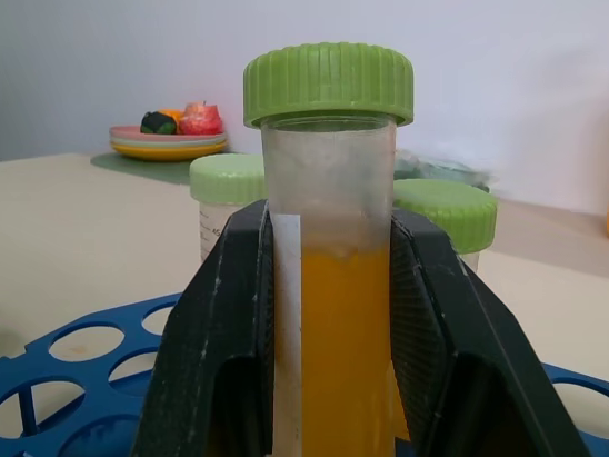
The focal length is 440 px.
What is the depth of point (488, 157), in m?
0.588
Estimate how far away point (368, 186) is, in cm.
7.9
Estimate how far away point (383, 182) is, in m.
0.082
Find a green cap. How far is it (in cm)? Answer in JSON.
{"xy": [312, 77], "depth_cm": 7.3}
